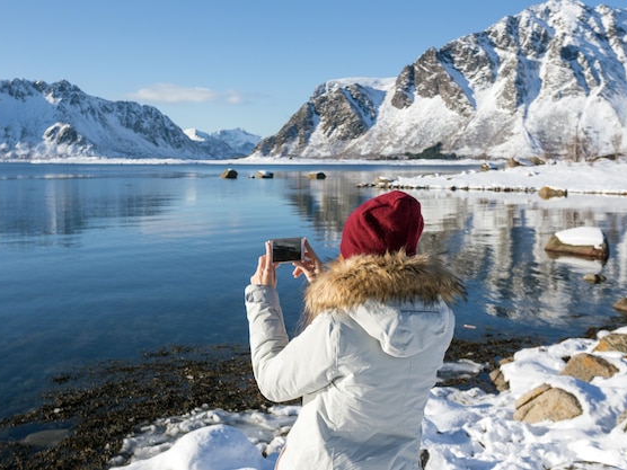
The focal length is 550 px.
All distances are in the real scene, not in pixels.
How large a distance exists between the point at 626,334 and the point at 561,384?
3766mm

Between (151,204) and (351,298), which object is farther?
(151,204)

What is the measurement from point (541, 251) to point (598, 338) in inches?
501

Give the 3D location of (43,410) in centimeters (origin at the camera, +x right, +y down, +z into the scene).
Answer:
(-443, 289, 889)

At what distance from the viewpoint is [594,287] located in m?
17.9

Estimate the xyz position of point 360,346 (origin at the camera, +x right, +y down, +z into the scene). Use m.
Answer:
(0.23, 0.55, 2.69)

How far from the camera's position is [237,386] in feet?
33.0

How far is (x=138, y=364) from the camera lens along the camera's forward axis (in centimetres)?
1098

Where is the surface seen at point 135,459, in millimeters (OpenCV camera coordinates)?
(-2447, 3091, 7481)

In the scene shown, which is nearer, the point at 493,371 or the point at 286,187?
the point at 493,371

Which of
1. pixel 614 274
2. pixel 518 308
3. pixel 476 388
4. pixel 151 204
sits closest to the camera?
pixel 476 388

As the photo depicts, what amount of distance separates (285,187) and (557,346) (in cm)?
6431

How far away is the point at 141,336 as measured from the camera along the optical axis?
12.7m

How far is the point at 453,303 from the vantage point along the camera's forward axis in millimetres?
2955

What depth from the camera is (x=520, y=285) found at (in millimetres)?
18291

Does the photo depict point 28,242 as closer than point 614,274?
No

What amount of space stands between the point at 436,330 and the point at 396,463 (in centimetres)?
82

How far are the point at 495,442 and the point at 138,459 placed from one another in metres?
4.79

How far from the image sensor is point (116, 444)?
7894 mm

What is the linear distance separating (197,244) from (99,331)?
1337 centimetres

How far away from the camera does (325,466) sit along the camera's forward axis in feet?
9.49

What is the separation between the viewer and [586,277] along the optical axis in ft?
62.6

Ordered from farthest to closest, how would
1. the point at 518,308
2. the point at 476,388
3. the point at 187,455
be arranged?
the point at 518,308 > the point at 476,388 > the point at 187,455
